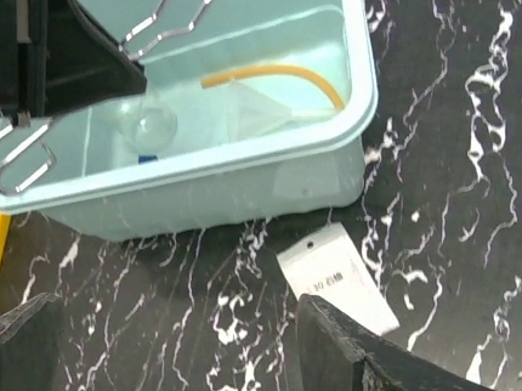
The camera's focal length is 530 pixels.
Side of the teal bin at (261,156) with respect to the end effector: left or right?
right

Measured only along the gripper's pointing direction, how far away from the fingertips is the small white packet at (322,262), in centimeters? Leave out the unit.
17.2

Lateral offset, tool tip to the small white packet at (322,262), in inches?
right by 4.1

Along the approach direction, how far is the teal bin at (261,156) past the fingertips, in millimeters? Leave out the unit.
153

